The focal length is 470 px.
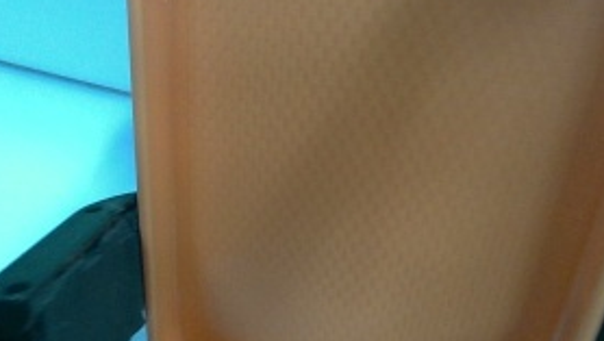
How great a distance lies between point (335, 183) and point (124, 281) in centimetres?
4.0

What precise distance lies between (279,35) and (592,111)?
4.7 cm

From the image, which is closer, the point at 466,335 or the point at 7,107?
the point at 466,335

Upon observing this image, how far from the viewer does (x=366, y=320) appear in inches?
3.34

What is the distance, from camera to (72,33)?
23.6cm

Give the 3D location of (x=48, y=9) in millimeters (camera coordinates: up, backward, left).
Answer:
(76, -229, 119)

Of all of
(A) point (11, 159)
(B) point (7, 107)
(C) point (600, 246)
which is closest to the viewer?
(C) point (600, 246)

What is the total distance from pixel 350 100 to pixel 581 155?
3.5 cm

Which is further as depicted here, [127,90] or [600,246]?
[127,90]

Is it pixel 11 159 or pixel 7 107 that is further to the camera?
pixel 7 107

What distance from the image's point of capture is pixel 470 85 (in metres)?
0.071

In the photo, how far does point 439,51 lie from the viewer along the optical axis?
2.79 inches

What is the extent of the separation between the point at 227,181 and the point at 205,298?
2.5cm

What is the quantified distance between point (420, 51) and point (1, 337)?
72mm

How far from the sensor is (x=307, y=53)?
0.075 meters

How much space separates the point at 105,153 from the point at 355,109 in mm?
185

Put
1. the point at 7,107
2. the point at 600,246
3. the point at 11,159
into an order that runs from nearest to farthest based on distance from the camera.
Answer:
1. the point at 600,246
2. the point at 11,159
3. the point at 7,107

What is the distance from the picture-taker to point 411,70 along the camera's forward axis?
72 millimetres

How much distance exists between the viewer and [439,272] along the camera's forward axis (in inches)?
3.09

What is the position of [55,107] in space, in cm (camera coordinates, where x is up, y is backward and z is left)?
(3.2, -24.7, 12.7)

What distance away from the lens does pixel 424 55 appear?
2.81 inches

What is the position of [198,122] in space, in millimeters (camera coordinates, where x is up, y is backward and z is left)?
(8, -83, 18)

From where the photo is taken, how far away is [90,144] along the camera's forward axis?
232 millimetres
